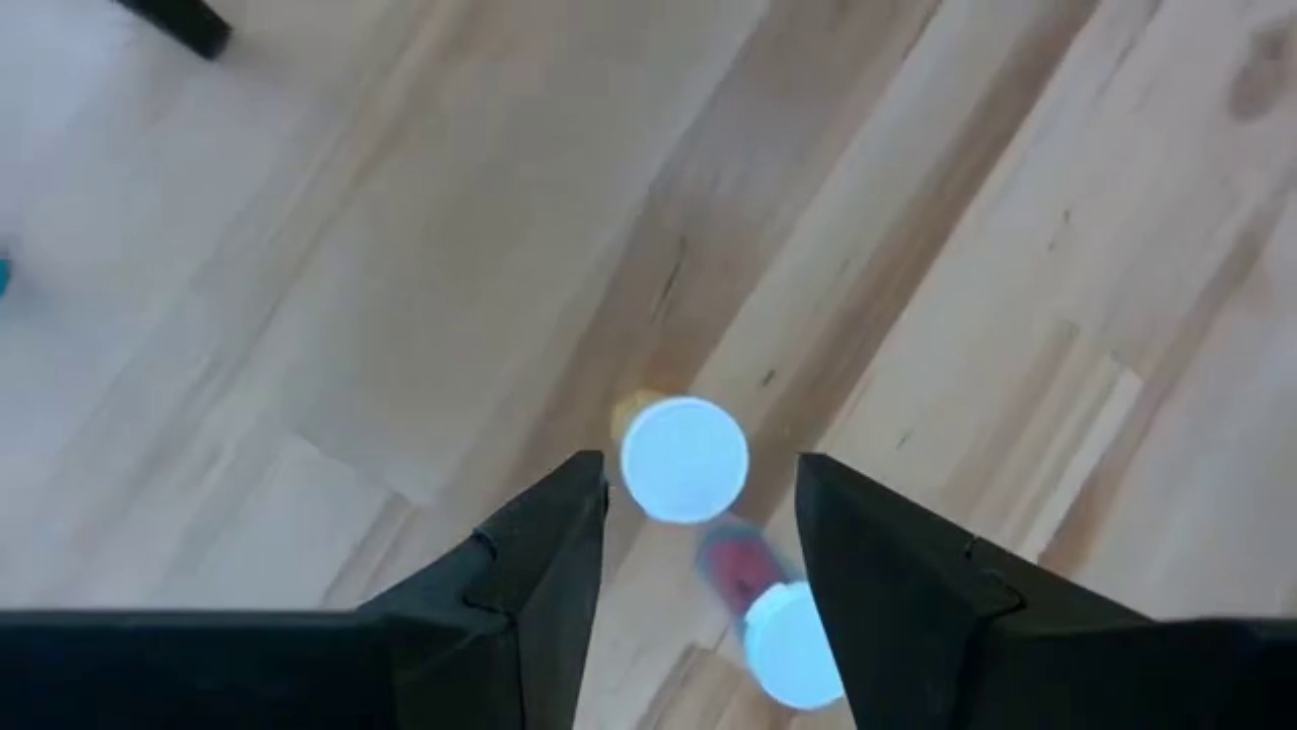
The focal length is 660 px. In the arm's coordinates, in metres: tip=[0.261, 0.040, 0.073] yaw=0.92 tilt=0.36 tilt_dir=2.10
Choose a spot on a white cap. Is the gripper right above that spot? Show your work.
White cap: pixel (681, 445)
Where the gripper would land: (686, 463)
Gap right in the image ≈ -0.001 m
Gap up in the image ≈ 0.004 m
Image right, in the arm's axes = (cos(yaw), sin(yaw)) = (cos(0.92), sin(0.92)) = (0.606, 0.796)
Image up, in the arm's axes = (-sin(yaw), cos(yaw)) = (-0.796, 0.606)
Move = gap right * image right + gap up * image up = -0.001 * (0.606, 0.796) + 0.004 * (-0.796, 0.606) = (-0.004, 0.002) m
Target = tip + move = (0.261, 0.040) + (-0.004, 0.002) = (0.257, 0.042) m
Distance to move = sqrt((-0.004)^2 + 0.002^2) = 0.004 m
Lined up (within 0.02 m)? 0.004 < 0.02, so yes
